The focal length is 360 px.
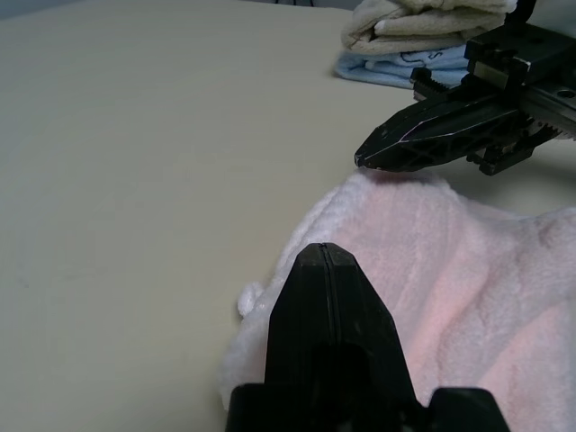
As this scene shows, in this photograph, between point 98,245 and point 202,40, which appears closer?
point 98,245

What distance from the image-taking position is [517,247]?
0.544 ft

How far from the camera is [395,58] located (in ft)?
1.282

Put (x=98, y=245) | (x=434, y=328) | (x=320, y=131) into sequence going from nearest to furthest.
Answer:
1. (x=434, y=328)
2. (x=98, y=245)
3. (x=320, y=131)

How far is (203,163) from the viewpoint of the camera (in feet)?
1.010

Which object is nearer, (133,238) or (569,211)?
(569,211)

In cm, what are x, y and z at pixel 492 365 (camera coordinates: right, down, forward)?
(7.9, 5.7, 13.5)

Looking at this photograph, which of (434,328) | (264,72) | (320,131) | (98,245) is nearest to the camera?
(434,328)

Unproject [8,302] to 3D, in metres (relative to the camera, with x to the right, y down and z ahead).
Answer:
(-0.166, 0.051, 0.208)

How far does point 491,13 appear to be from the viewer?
332mm

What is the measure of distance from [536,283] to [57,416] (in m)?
0.222

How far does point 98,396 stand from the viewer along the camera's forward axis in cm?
16.6

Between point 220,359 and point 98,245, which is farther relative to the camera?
point 98,245

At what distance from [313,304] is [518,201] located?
0.242 m

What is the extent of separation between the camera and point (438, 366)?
0.133 meters

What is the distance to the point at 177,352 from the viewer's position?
18.1 centimetres

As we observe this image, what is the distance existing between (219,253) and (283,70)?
1.043ft

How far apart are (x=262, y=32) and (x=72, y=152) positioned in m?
0.393

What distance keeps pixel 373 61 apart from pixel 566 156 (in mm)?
219

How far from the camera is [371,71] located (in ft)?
1.358

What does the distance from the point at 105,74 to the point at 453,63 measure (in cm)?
43.5

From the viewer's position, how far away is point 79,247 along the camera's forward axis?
9.44 inches

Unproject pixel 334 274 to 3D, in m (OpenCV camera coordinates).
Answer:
(0.012, 0.014, 0.088)
